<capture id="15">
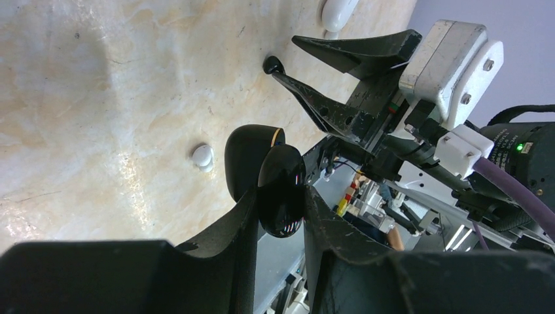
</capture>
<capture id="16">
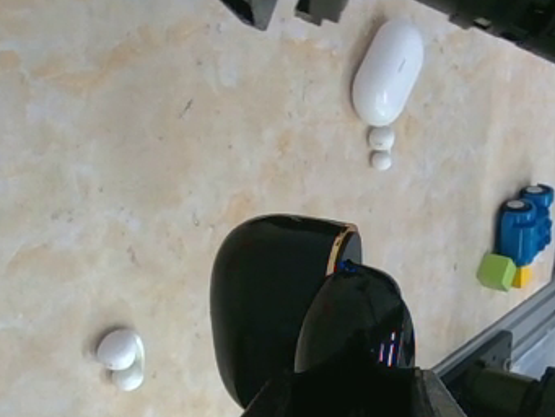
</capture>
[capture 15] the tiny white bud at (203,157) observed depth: 24.9 centimetres
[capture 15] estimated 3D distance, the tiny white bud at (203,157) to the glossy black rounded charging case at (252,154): 11.6 centimetres
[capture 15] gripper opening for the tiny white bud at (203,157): 1.9 centimetres
